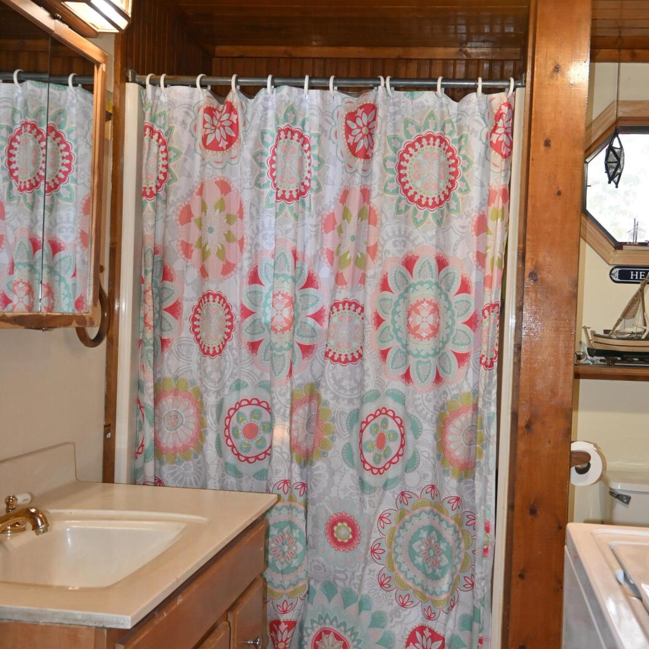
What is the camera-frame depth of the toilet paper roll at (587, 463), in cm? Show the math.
Edges: (585, 441), (585, 486)
Actual size across the line of sight ≈ 13.3 cm
Apparent size = 486 − 441 = 45 px
Focal length ≈ 850 px
Distance = focal length × actual size ÷ apparent size = 850 × 13.3 ÷ 45 = 251.2 cm
